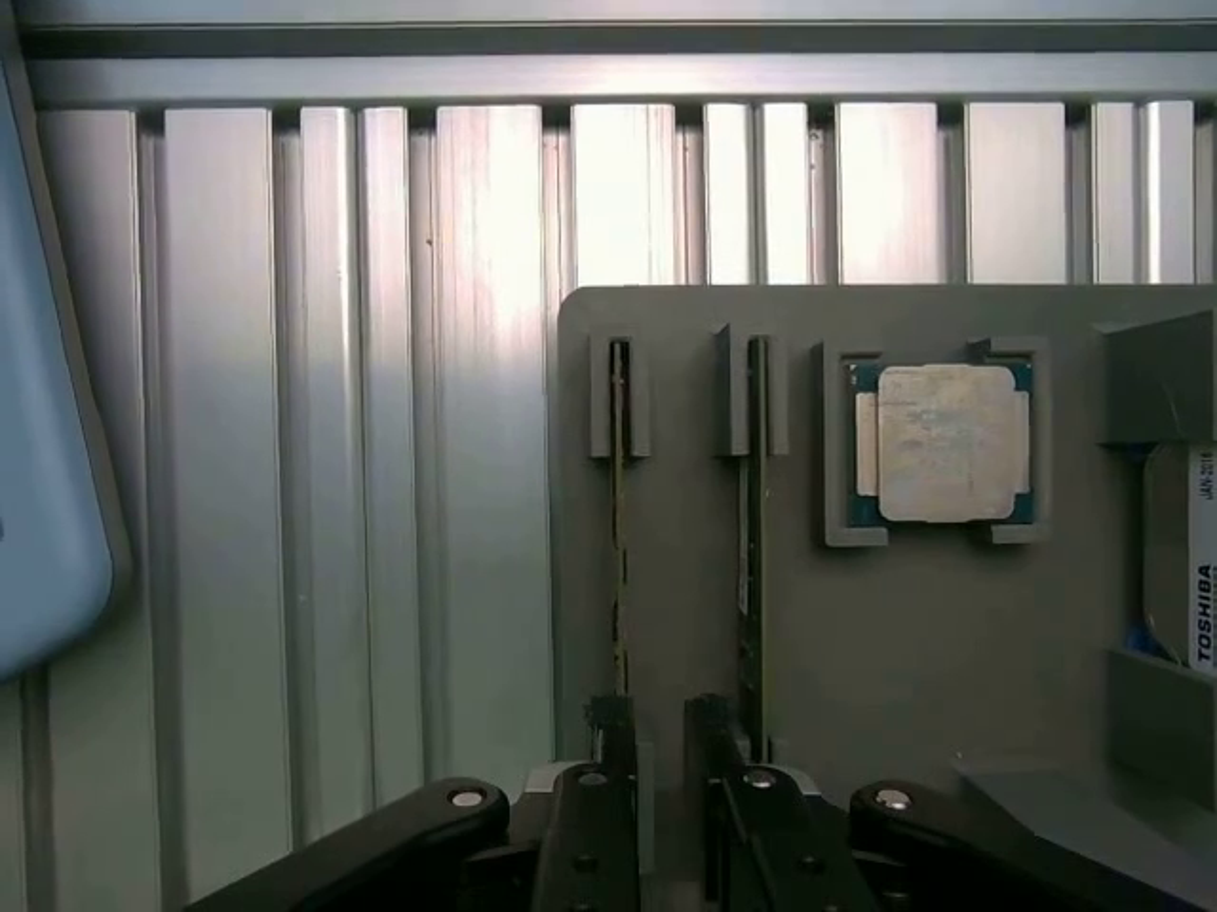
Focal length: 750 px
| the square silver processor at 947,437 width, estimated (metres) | 0.048 |
